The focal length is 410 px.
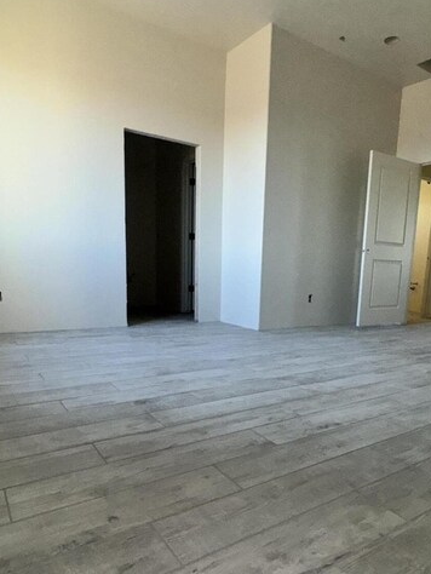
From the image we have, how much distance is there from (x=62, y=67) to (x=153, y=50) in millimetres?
942

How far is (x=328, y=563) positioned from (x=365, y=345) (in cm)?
304

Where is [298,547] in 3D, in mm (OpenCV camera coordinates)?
(220, 694, 982)

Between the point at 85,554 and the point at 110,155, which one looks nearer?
the point at 85,554

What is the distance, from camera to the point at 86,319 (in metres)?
4.40

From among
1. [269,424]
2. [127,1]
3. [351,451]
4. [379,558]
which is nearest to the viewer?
[379,558]

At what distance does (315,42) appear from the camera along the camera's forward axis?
15.3ft

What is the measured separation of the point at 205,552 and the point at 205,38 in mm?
4966

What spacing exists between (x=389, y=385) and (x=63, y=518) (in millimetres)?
1998

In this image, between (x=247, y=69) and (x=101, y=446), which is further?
(x=247, y=69)

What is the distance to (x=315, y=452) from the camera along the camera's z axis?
1521 mm

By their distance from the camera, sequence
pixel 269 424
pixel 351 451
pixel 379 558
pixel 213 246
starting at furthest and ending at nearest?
pixel 213 246
pixel 269 424
pixel 351 451
pixel 379 558

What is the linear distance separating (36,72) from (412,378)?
4084 millimetres

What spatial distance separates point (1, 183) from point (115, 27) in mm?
1862

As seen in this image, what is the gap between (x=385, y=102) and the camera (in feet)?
17.6

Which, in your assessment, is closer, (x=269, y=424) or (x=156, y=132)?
(x=269, y=424)

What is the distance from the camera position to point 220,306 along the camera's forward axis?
16.7ft

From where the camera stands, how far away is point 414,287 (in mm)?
6795

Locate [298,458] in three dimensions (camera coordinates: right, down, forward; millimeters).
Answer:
(322, 663, 1472)

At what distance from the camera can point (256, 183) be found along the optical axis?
458 cm

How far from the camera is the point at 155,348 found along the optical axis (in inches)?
138

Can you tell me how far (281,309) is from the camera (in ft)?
15.2

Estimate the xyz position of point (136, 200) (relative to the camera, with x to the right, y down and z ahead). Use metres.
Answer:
(-1.13, -1.22, 6.60)
